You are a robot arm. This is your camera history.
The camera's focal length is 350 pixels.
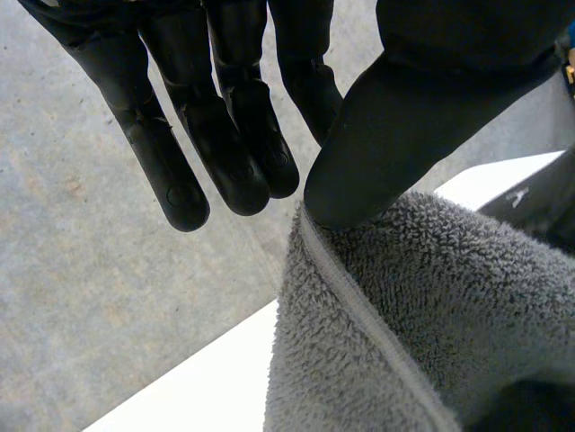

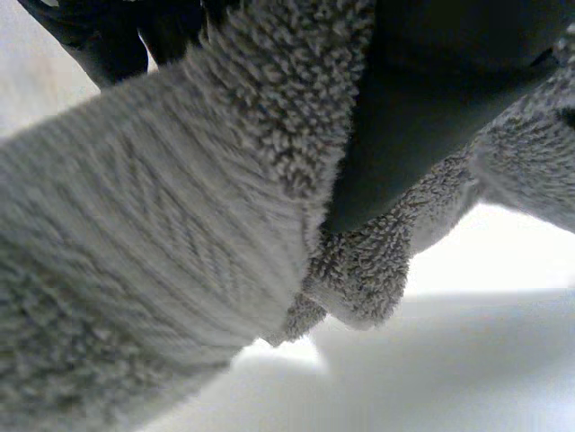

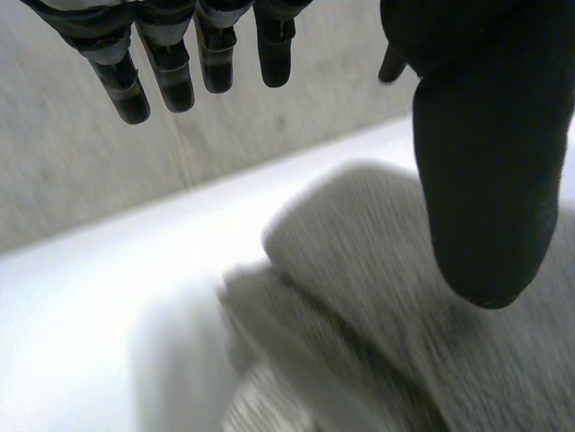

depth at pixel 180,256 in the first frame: 72.9 cm.
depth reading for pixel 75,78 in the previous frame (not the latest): 49.9 cm.
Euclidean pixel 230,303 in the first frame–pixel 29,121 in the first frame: 51.7 cm.
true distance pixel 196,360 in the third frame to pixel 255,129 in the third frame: 49.6 cm.
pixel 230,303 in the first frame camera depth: 76.6 cm.
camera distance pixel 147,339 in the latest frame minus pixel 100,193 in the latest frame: -27.4 cm.
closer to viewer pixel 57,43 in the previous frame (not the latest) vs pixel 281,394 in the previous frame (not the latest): Pixel 281,394 in the previous frame (not the latest).
